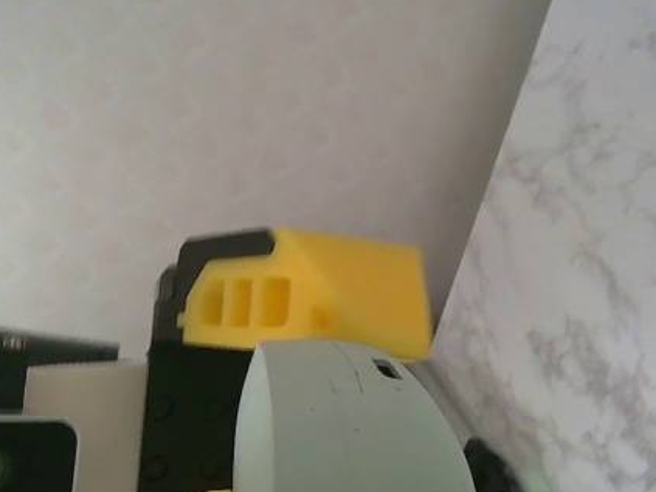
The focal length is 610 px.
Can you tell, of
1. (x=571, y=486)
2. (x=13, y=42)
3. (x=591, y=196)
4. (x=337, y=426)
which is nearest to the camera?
(x=337, y=426)

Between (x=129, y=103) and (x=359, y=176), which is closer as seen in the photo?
(x=129, y=103)

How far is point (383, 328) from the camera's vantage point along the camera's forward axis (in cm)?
11.6

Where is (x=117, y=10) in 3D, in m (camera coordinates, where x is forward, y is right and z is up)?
(0.590, -0.196, 0.218)

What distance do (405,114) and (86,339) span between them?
443 mm

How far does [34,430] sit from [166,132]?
1.746 ft

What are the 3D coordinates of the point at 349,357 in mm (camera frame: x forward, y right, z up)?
(82, 3, -15)

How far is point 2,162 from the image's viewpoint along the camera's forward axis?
60.8 cm

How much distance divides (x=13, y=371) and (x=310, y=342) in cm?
9.9

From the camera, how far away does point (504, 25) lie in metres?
0.69

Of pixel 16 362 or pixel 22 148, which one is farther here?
pixel 22 148

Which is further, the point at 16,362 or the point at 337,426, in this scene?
the point at 16,362

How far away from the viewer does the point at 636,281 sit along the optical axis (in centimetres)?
45.0

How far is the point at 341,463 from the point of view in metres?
0.06

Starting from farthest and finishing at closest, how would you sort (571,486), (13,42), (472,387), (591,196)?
(472,387)
(13,42)
(591,196)
(571,486)

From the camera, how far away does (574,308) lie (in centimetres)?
51.0

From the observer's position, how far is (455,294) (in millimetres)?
709

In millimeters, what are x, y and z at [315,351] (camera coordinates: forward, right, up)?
(84, -2, -15)

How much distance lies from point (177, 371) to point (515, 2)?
2.117 ft

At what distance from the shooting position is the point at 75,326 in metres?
0.69

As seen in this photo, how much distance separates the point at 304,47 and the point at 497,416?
42.1cm

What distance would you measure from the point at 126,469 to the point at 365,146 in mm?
569

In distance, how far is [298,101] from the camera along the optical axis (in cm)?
66.4
